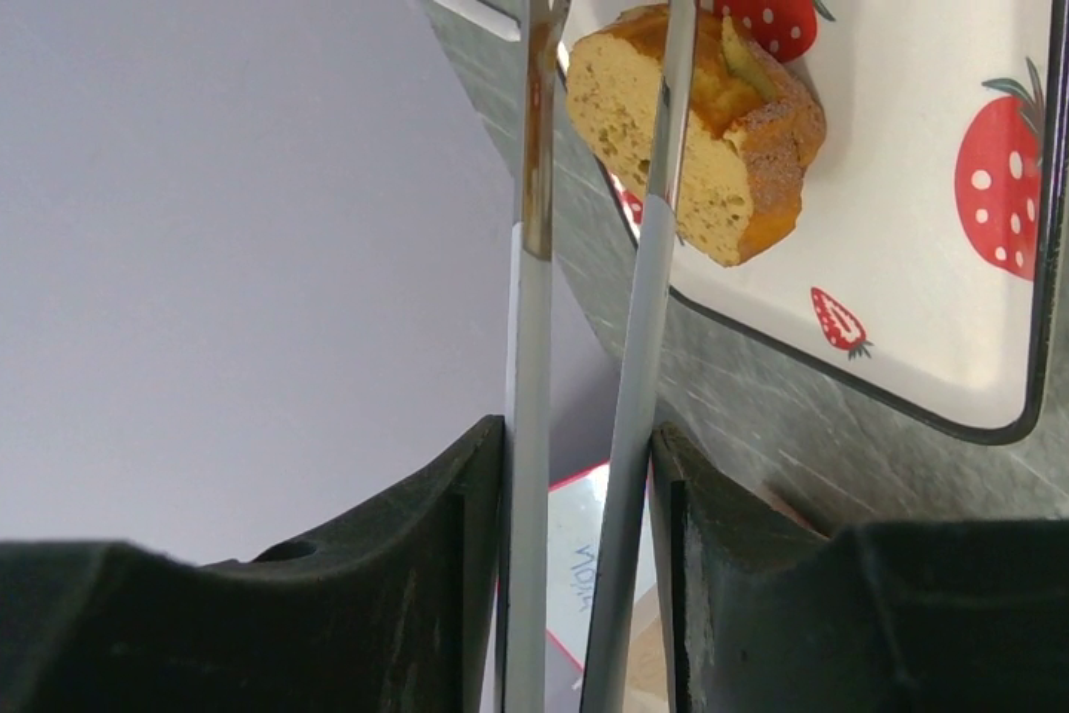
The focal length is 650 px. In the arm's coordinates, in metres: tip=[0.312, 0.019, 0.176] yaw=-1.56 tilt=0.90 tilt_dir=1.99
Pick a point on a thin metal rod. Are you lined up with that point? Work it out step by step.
Thin metal rod: pixel (649, 288)
Going straight down, the gripper lands at: (1005, 79)
Offset right in the image ~ -0.010 m
Offset up in the image ~ 0.021 m, ignoring height (the point only appears below the landing spot because of the viewpoint)
Image right, in the arm's axes = (cos(yaw), sin(yaw)) = (cos(-1.56), sin(-1.56)) = (0.011, -1.000)
Image up, in the arm's axes = (-sin(yaw), cos(yaw)) = (1.000, 0.011)
Move = offset right * image right + offset up * image up = -0.010 * (0.011, -1.000) + 0.021 * (1.000, 0.011) = (0.021, 0.010) m
Goal = tip + move = (0.312, 0.019) + (0.021, 0.010) = (0.333, 0.029) m
Distance to move = sqrt(0.021**2 + 0.010**2) = 0.023 m
Lined up (within 0.02 m)? 0.023 >= 0.02, so no
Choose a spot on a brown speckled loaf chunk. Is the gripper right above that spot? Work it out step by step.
Brown speckled loaf chunk: pixel (754, 125)
Going straight down, the gripper lands at: (1005, 79)
Offset right in the image ~ -0.051 m
Offset up in the image ~ -0.030 m
Image right, in the arm's axes = (cos(yaw), sin(yaw)) = (cos(-1.56), sin(-1.56)) = (0.011, -1.000)
Image up, in the arm's axes = (-sin(yaw), cos(yaw)) = (1.000, 0.011)
Move = offset right * image right + offset up * image up = -0.051 * (0.011, -1.000) + (-0.030) * (1.000, 0.011) = (-0.031, 0.051) m
Goal = tip + move = (0.312, 0.019) + (-0.031, 0.051) = (0.281, 0.070) m
Distance to move = sqrt((-0.031)**2 + 0.051**2) = 0.060 m
Lined up (within 0.02 m)? 0.060 >= 0.02, so no
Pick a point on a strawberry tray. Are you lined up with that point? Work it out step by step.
Strawberry tray: pixel (898, 293)
Going straight down, the gripper lands at: (1005, 79)
Offset right in the image ~ 0.018 m, ignoring height (the point only appears left of the landing spot because of the viewpoint)
Offset up in the image ~ -0.113 m
Image right, in the arm's axes = (cos(yaw), sin(yaw)) = (cos(-1.56), sin(-1.56)) = (0.011, -1.000)
Image up, in the arm's axes = (-sin(yaw), cos(yaw)) = (1.000, 0.011)
Move = offset right * image right + offset up * image up = 0.018 * (0.011, -1.000) + (-0.113) * (1.000, 0.011) = (-0.113, -0.019) m
Goal = tip + move = (0.312, 0.019) + (-0.113, -0.019) = (0.199, 0.000) m
Distance to move = sqrt((-0.113)**2 + (-0.019)**2) = 0.115 m
Lined up (within 0.02 m)? 0.115 >= 0.02, so no
